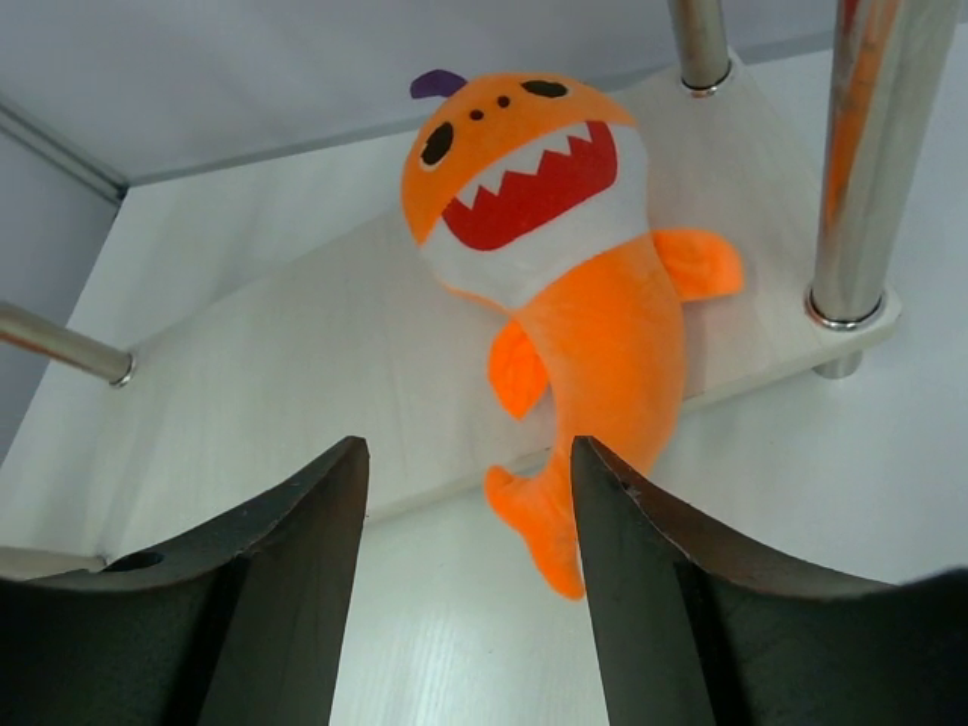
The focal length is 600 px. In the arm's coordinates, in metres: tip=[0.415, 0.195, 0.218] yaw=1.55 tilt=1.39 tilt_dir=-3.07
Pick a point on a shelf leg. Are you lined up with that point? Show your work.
Shelf leg: at (893, 44)
Spot straight below the gripper: (634, 571)
Offset right in the image ≈ 0.115 m
Offset up in the image ≈ 0.084 m
Image right, in the arm's axes = (cos(yaw), sin(yaw)) = (cos(1.55), sin(1.55)) = (0.021, 1.000)
Image up, in the arm's axes = (-sin(yaw), cos(yaw)) = (-1.000, 0.021)
Move = offset right × image right + offset up × image up = 0.115 × (0.021, 1.000) + 0.084 × (-1.000, 0.021) = (-0.082, 0.117) m
Goal = tip + move = (0.415, 0.195) + (-0.082, 0.117) = (0.333, 0.312) m
Distance to move = √((-0.082)² + 0.117²) = 0.143 m
Lined up (within 0.02 m)? 0.143 ≥ 0.02, so no
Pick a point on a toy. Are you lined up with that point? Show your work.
Toy: at (522, 189)
Spot straight below the gripper: (634, 571)
Offset right in the image ≈ 0.003 m
Offset up in the image ≈ 0.121 m
Image right, in the arm's axes = (cos(yaw), sin(yaw)) = (cos(1.55), sin(1.55)) = (0.021, 1.000)
Image up, in the arm's axes = (-sin(yaw), cos(yaw)) = (-1.000, 0.021)
Move = offset right × image right + offset up × image up = 0.003 × (0.021, 1.000) + 0.121 × (-1.000, 0.021) = (-0.121, 0.006) m
Goal = tip + move = (0.415, 0.195) + (-0.121, 0.006) = (0.294, 0.201) m
Distance to move = √((-0.121)² + 0.006²) = 0.121 m
Lined up (within 0.02 m)? 0.121 ≥ 0.02, so no
